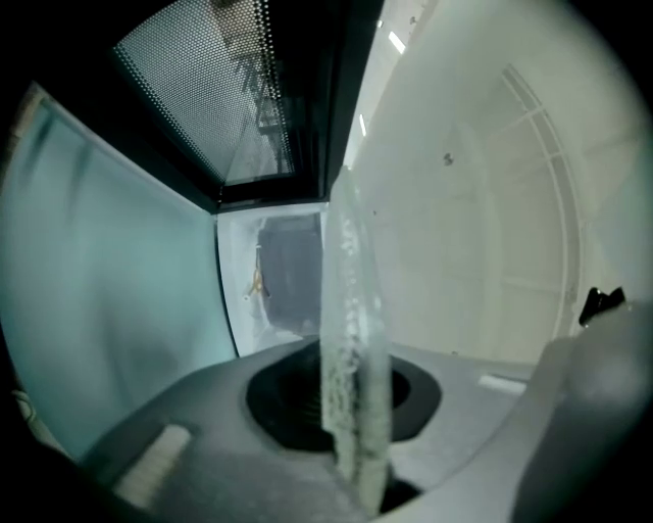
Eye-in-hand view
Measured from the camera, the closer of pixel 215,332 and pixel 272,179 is pixel 272,179.
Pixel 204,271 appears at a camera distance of 26.3 centimeters.
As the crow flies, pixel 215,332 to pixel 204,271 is 13.8 centimeters.
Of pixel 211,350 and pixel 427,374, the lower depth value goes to pixel 427,374.
